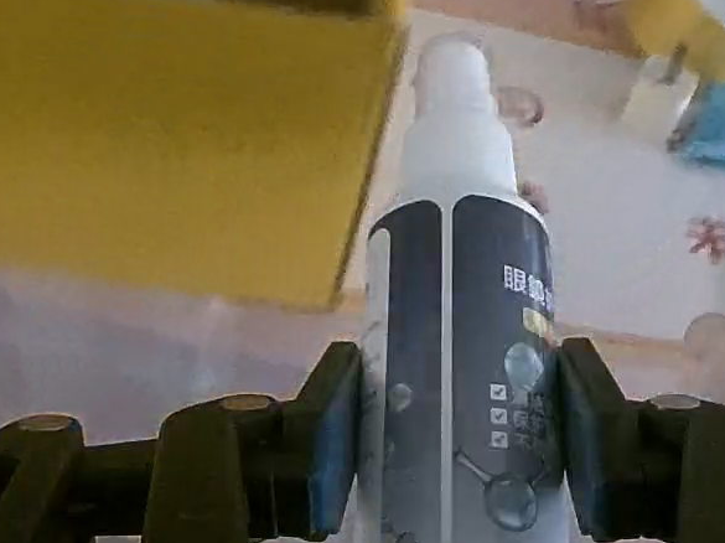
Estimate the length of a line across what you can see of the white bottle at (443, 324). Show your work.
Actual span ≈ 2.8 cm
Opposite edges: (365, 326), (551, 323)
Span in pixels = √((551 − 365)² + (326 − 323)²) = 186 px
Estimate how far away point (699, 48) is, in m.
0.44
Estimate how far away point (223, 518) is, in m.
0.07
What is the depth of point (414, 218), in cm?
14.9
